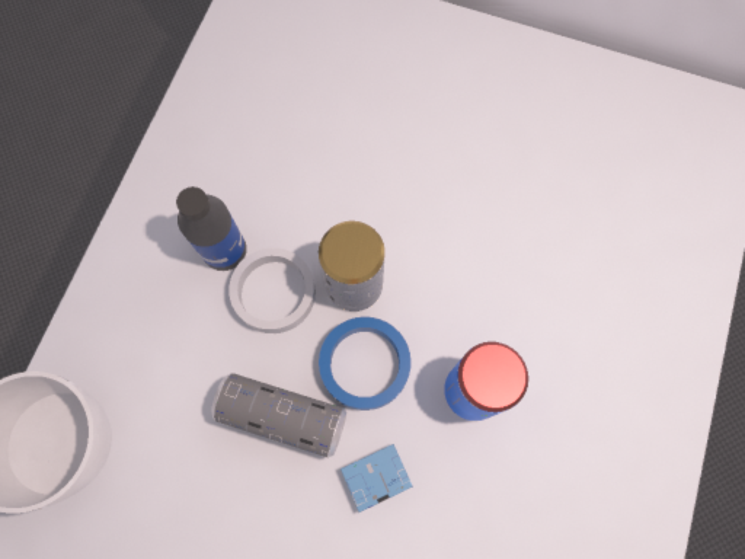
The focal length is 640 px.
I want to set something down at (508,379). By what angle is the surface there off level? 0°.
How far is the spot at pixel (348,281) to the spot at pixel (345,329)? 100 millimetres.
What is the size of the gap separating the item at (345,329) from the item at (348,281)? 11 millimetres.
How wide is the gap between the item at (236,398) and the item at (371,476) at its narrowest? 16 millimetres.
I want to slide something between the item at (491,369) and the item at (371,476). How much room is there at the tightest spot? 74 millimetres.
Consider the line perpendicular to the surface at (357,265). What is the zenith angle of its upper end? 0°.
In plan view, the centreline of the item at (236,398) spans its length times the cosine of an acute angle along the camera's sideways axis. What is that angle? 17°.
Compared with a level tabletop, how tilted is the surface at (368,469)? 0°.
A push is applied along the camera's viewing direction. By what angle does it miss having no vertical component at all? 74°.
